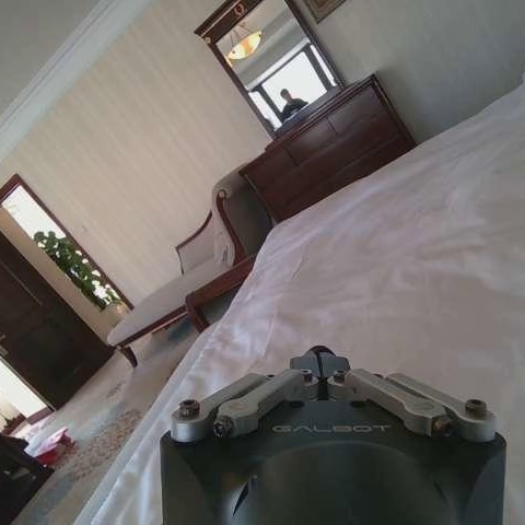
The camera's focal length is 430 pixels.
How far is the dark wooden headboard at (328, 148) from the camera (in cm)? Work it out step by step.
Physical size ≈ 110.0 cm
Edges: (257, 191), (393, 109)
Size in the image = √((393 − 257)² + (191 − 109)²) = 159 px
Depth = focal length × physical size / size in the image = 430 × 110.0 / 159 = 297.5 cm
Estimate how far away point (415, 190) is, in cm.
100.0
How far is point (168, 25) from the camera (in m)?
3.227
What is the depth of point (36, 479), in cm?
276.8
